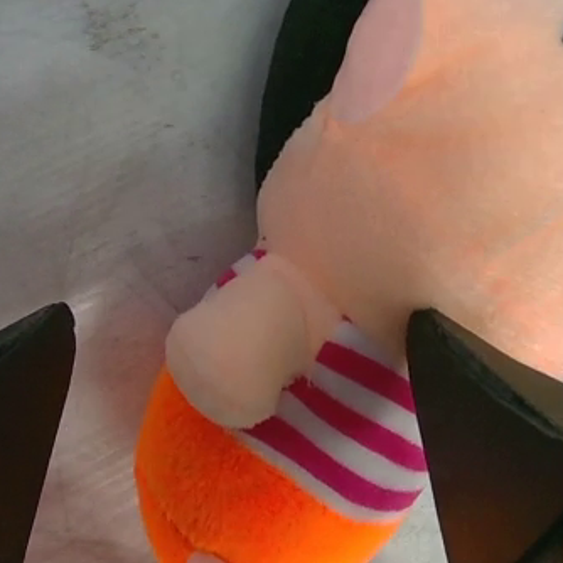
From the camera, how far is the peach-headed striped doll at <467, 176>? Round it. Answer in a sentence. It's 0.12 m away.
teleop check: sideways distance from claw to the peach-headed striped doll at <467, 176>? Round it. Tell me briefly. From here, 0.04 m to the right.
